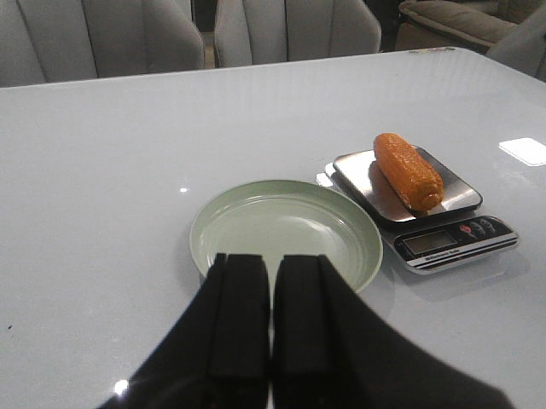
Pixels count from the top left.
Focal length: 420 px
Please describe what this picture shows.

The picture shows a pale green plate on a white table beside a digital scale holding an orange, elongated object, with dark gripper fingers in the foreground and grey chairs behind the table.

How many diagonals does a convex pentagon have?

A convex pentagon has five diagonals.

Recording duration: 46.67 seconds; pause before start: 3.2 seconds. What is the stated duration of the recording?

The stated duration of the recording is 46.67 seconds.

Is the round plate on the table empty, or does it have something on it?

The round plate is empty.

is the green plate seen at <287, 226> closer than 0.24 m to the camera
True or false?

false

